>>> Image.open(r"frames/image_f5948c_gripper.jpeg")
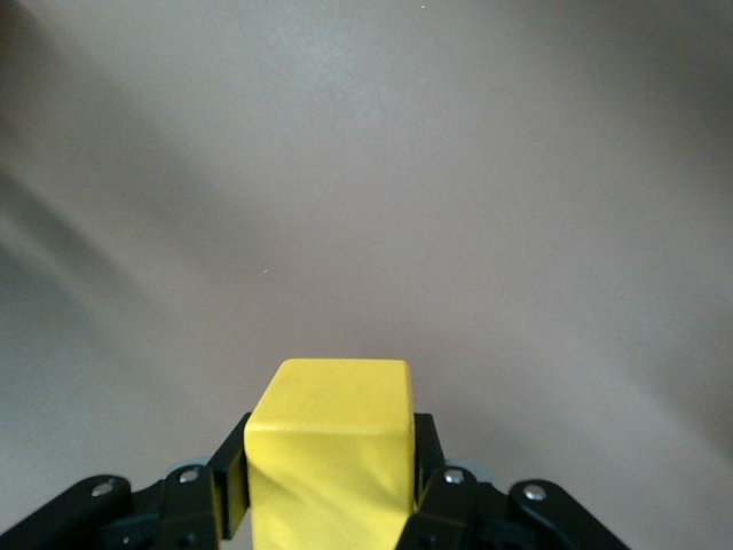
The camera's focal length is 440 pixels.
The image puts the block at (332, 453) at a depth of 12.6cm.
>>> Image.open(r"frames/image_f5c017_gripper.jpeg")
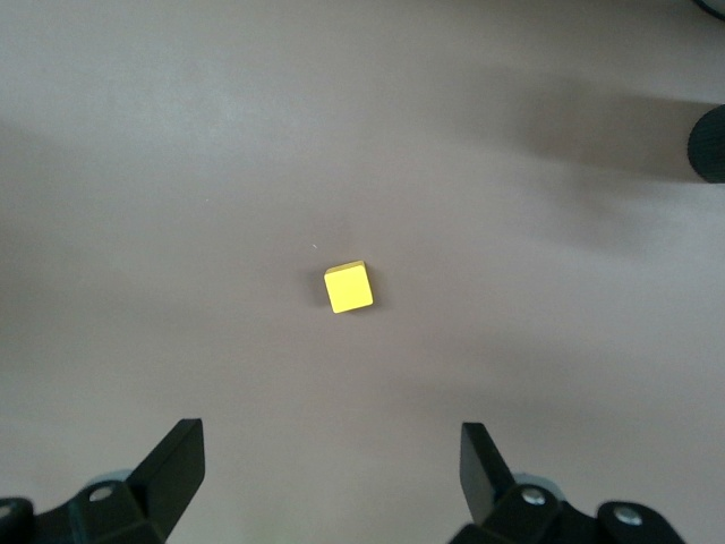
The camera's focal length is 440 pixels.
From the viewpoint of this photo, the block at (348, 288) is 52.8cm away.
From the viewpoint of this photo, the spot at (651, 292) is 57.0cm away.
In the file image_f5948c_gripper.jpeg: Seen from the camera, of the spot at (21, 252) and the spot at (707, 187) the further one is the spot at (21, 252).
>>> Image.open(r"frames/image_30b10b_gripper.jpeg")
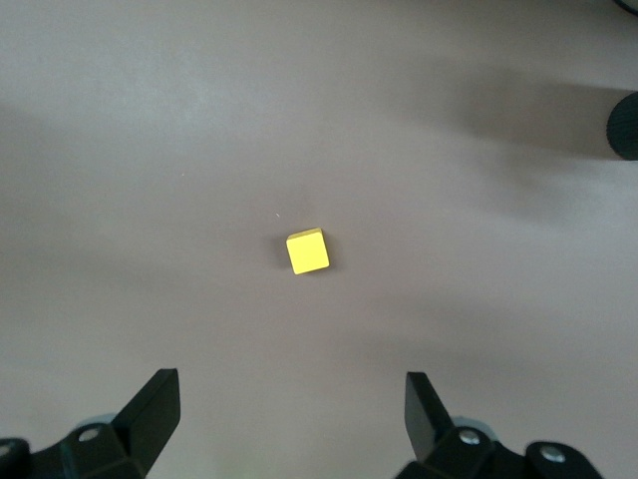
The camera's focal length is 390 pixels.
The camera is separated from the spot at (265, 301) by 58.9cm.
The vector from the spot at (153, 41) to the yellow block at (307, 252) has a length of 36.5cm.
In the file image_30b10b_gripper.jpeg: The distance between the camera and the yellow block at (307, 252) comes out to 52.7cm.
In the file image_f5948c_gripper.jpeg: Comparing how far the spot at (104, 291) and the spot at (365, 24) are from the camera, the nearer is the spot at (365, 24).
